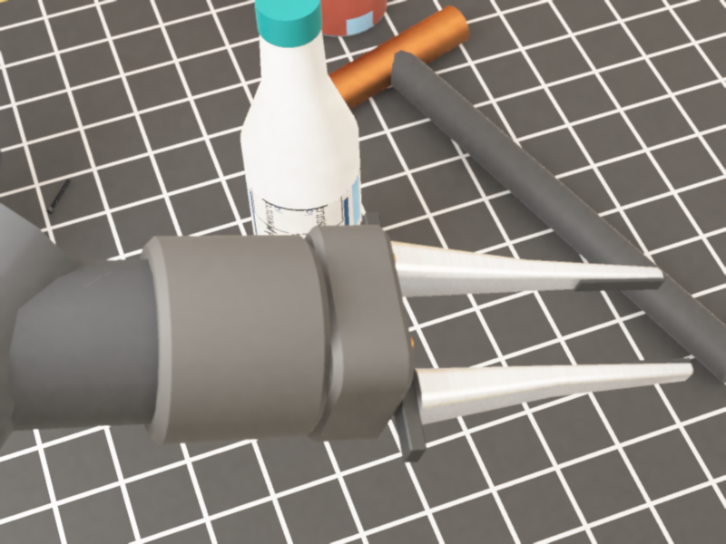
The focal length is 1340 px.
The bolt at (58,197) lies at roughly 83.6 centimetres from the camera.
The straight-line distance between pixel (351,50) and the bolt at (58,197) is 22.2 centimetres.
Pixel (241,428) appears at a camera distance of 44.6 centimetres.
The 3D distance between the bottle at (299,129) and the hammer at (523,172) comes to 20.8 centimetres.
